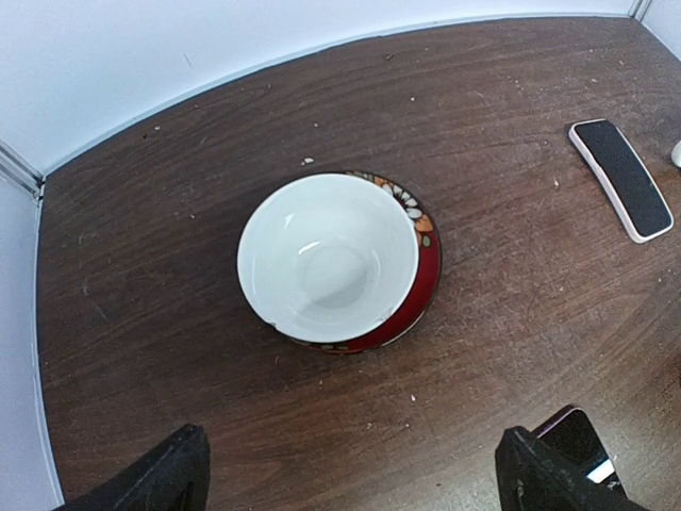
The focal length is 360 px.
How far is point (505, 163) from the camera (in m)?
0.327
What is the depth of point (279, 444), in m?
0.251
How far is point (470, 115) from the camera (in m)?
0.352
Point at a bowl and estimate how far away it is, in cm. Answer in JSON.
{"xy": [327, 258], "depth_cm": 27.3}
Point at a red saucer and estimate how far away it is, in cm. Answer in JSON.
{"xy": [384, 340], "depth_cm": 25.4}
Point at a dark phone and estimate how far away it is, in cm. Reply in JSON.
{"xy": [568, 431], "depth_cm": 23.1}
